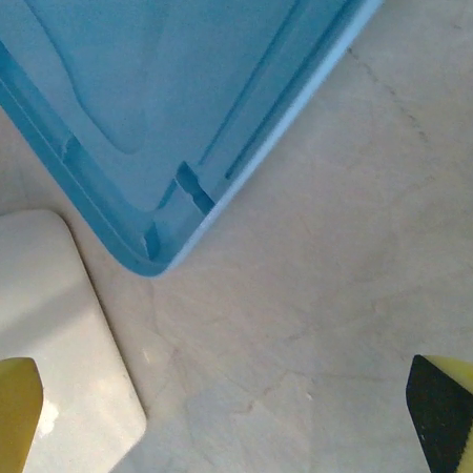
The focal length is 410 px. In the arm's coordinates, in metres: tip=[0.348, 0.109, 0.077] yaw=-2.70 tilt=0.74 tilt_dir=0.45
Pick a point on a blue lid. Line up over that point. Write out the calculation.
Blue lid: at (161, 85)
Where the gripper would land: (355, 262)
Error right in the image ~ -0.082 m
Error up in the image ~ 0.050 m
Image right, in the arm's axes = (cos(yaw), sin(yaw)) = (cos(-2.70), sin(-2.70)) = (-0.904, -0.427)
Image up, in the arm's axes = (-sin(yaw), cos(yaw)) = (0.427, -0.904)
Move = error right * image right + error up * image up = -0.082 * (-0.904, -0.427) + 0.050 * (0.427, -0.904) = (0.095, -0.010) m
Target = tip + move = (0.348, 0.109) + (0.095, -0.010) = (0.443, 0.099) m
Distance to move = sqrt(0.095**2 + (-0.010)**2) = 0.096 m
Lined up before moving (within 0.02 m)? 0.096 >= 0.02, so no
